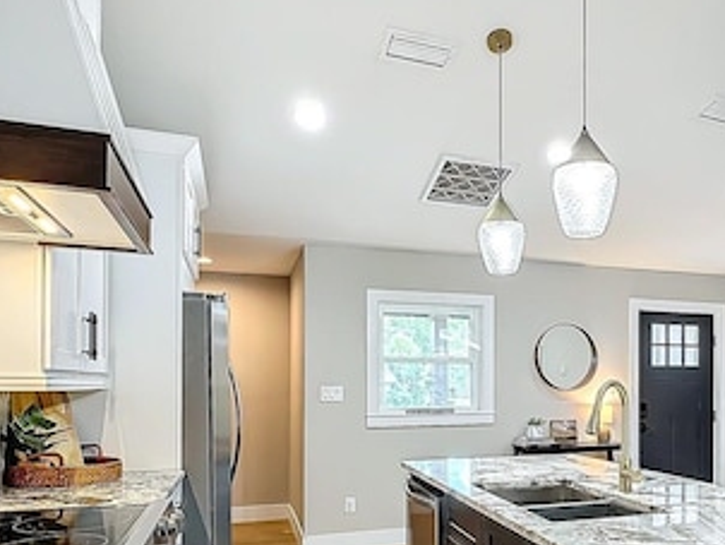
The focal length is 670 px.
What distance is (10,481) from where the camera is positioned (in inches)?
109

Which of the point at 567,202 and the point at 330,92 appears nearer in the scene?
the point at 567,202

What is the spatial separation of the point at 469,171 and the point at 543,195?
610 millimetres

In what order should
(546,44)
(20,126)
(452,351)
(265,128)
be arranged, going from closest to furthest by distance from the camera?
(20,126) → (546,44) → (265,128) → (452,351)

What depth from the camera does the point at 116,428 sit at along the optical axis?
10.8 ft

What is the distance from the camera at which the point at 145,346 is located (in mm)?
3398

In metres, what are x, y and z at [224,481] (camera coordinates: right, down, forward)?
(-0.69, 1.09, 3.46)

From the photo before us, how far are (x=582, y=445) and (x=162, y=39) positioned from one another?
13.2ft

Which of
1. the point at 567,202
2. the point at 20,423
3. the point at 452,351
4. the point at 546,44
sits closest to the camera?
the point at 567,202

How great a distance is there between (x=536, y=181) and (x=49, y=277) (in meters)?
3.13

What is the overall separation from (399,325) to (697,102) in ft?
8.86

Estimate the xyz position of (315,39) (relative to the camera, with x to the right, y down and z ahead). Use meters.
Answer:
(-0.18, -1.09, 3.57)

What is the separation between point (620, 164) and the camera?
441 centimetres

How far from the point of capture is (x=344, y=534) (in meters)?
4.96

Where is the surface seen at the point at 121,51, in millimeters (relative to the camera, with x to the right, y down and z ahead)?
(-1097, -1001, 3659)

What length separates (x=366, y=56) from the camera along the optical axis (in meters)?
3.65

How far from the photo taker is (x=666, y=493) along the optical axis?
217 centimetres

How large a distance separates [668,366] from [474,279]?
2165mm

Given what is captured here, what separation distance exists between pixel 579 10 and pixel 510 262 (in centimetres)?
137

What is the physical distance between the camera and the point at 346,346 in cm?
528

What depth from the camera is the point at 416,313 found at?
18.0 ft

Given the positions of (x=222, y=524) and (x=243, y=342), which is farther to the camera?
(x=243, y=342)
